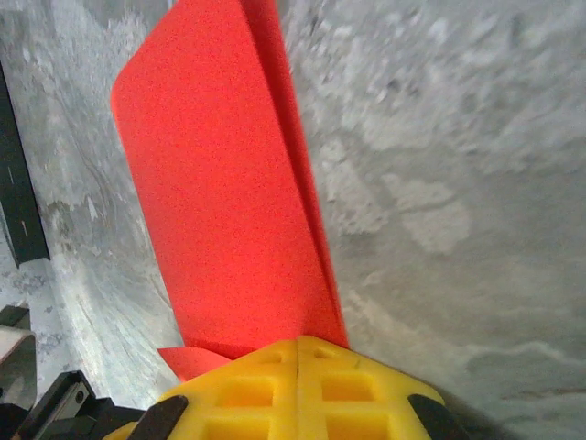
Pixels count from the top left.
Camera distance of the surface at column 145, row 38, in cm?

Approximately 12.7 centimeters.

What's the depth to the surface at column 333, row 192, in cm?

Roughly 7.6 centimeters.

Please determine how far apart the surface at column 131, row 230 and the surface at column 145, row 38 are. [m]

Approximately 0.104 meters.

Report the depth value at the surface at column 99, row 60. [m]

Its depth is about 0.171 meters.

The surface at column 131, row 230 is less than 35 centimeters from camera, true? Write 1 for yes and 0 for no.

1

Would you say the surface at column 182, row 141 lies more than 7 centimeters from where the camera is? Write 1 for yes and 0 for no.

1

